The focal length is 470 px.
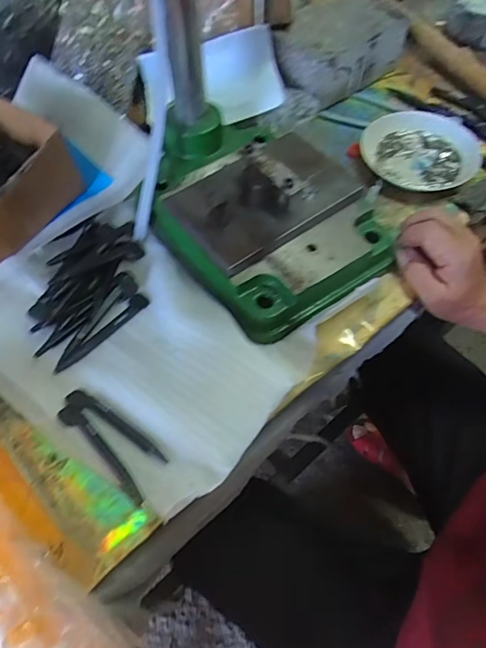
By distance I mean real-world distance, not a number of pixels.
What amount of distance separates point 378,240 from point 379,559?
0.962 ft

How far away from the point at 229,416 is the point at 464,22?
21.74 inches

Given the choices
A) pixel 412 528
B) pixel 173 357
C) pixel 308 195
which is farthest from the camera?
pixel 412 528

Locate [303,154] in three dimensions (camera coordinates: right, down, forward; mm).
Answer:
(55, -153, 426)

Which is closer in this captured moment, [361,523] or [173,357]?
[173,357]

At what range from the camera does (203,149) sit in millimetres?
456

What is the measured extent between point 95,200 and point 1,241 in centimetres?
9.7

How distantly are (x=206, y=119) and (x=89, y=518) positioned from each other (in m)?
0.355

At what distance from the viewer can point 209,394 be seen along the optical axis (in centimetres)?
33.2

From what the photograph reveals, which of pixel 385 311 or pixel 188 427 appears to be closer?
pixel 188 427

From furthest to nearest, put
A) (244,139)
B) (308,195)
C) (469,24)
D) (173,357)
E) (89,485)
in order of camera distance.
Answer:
(469,24) → (244,139) → (308,195) → (173,357) → (89,485)

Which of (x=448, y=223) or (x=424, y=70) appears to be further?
(x=424, y=70)

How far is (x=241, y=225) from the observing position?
391mm

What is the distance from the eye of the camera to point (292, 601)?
0.401 meters

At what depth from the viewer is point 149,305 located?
406 millimetres

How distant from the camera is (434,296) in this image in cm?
39.7

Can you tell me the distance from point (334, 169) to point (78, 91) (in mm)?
275

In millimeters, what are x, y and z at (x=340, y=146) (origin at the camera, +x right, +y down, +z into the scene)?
(106, -193, 515)

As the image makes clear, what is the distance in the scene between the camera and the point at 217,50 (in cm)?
49.2

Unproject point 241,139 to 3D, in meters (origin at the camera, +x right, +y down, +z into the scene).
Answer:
(-0.002, -0.190, 0.485)

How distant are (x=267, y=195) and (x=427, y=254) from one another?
14.3 cm

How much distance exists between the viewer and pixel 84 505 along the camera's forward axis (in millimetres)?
322

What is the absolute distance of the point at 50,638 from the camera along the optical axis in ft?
0.852
